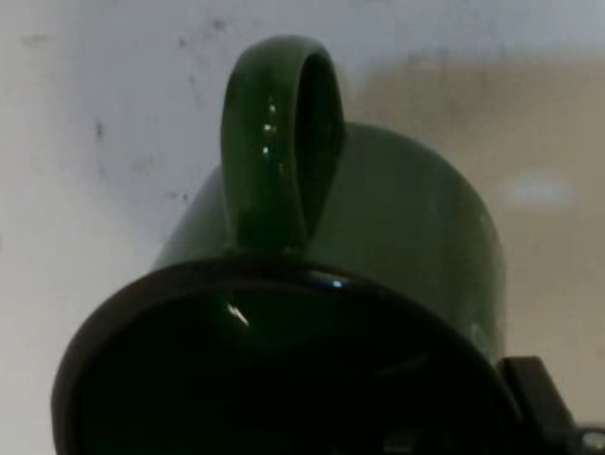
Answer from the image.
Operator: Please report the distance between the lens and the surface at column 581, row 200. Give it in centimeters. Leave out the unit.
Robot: 26.4
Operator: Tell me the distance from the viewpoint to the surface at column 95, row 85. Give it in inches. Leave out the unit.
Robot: 11.5
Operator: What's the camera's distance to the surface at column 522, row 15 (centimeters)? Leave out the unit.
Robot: 25.4
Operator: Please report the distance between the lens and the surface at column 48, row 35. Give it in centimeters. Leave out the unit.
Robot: 29.0
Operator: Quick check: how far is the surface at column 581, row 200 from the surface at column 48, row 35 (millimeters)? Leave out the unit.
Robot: 158
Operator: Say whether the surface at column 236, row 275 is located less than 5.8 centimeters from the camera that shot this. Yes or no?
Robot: no
